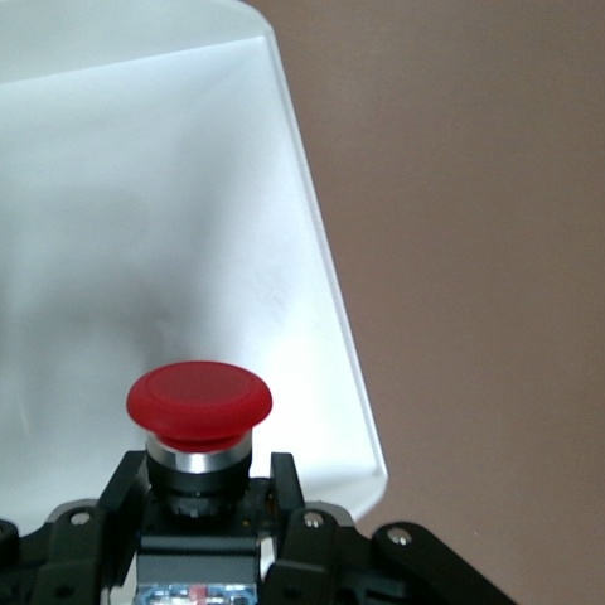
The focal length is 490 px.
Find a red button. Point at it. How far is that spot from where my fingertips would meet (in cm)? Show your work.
Where the fingertips would meet: at (211, 482), depth ≈ 16.4 cm
Red button: at (199, 406), depth ≈ 12.6 cm
Ahead = object depth - fingertip depth = 12.6 - 16.4 = -3.8 cm
Right of the fingertips ≈ -0.1 cm
Down from the fingertips ≈ -3.4 cm
Distance = sqrt(ahead^2 + right^2 + down^2) = sqrt((-3.8)^2 + (-0.1)^2 + (-3.4)^2) = 5.1 cm
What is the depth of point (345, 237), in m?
0.41
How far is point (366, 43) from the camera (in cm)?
42.0
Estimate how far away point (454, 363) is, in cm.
40.5
